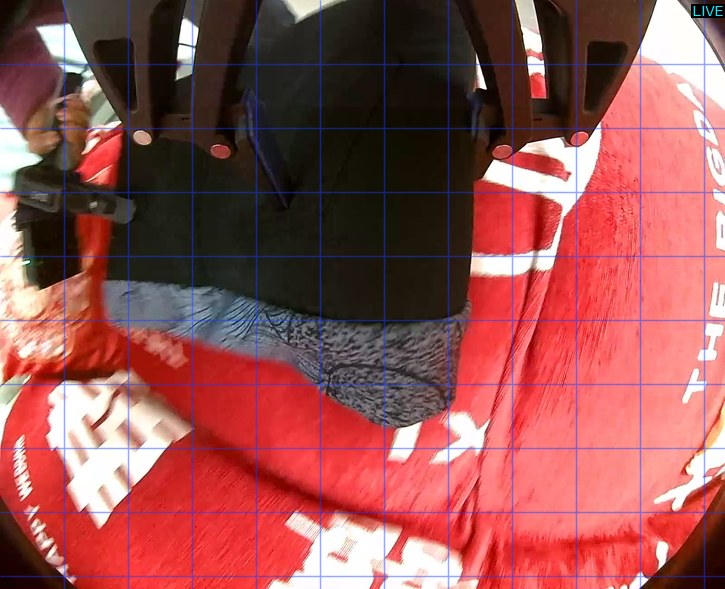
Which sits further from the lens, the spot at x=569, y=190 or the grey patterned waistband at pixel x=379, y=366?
spot at x=569, y=190
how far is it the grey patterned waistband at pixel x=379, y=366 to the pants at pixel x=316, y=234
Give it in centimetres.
6.5
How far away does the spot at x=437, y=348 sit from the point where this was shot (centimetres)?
11.9
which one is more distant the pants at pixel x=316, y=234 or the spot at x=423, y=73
pants at pixel x=316, y=234
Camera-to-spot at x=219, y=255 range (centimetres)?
16.3
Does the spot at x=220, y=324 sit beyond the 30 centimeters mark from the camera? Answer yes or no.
No
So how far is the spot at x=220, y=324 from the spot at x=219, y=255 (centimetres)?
4.4
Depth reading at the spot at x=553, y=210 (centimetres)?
14.8
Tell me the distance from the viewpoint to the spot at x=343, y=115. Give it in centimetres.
9.9
